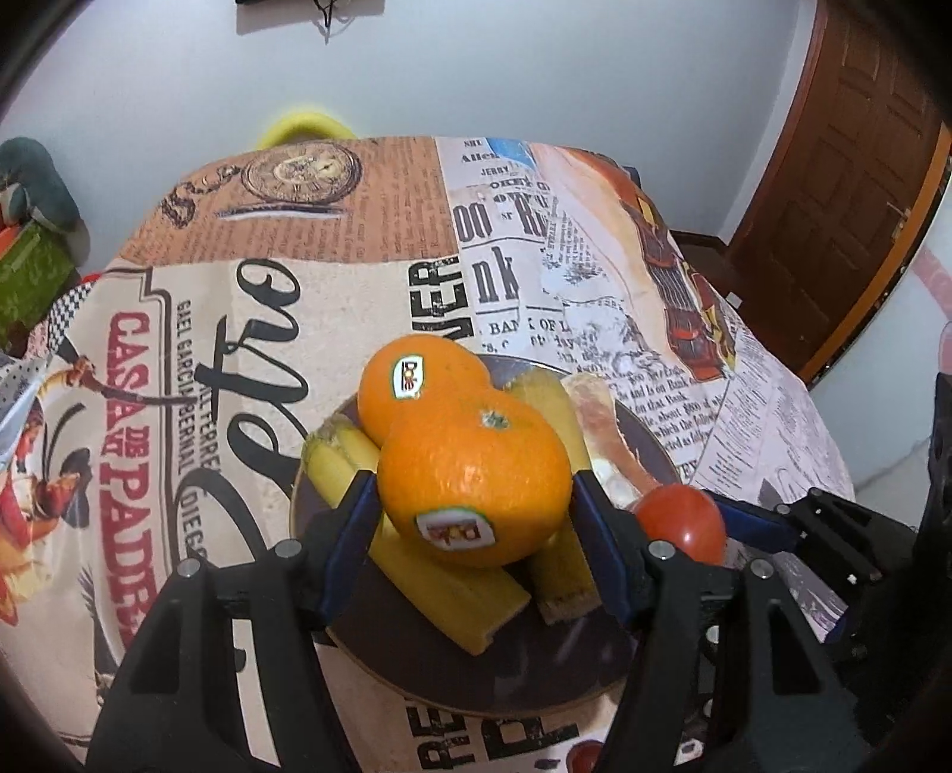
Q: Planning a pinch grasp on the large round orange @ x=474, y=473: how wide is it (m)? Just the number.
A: 0.056
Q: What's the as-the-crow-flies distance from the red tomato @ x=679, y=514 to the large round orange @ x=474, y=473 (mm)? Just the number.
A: 83
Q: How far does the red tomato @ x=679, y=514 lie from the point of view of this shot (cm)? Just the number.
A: 11.4
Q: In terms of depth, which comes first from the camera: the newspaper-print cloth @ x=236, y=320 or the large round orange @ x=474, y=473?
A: large round orange
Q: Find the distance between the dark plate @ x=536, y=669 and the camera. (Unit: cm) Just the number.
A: 11.1
